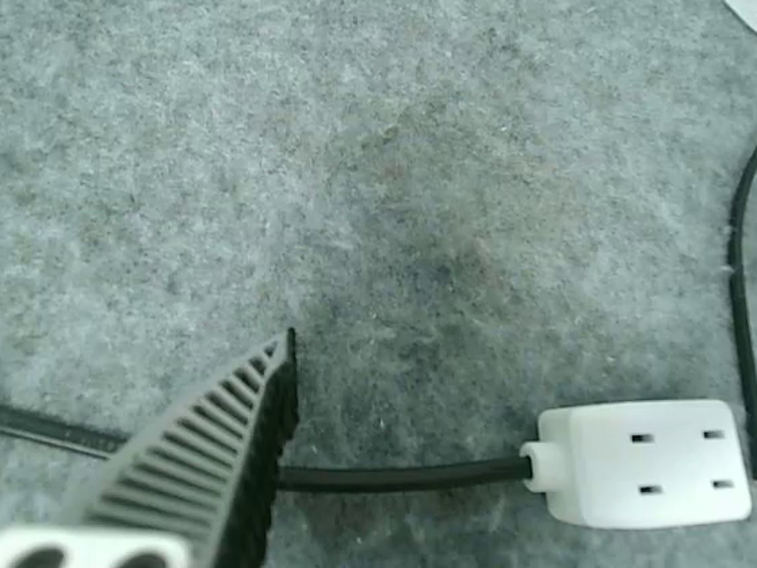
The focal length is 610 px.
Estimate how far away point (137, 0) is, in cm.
17.7
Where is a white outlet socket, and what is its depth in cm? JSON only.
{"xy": [639, 462], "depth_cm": 14.9}
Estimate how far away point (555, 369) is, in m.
0.173
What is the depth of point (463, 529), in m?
0.153
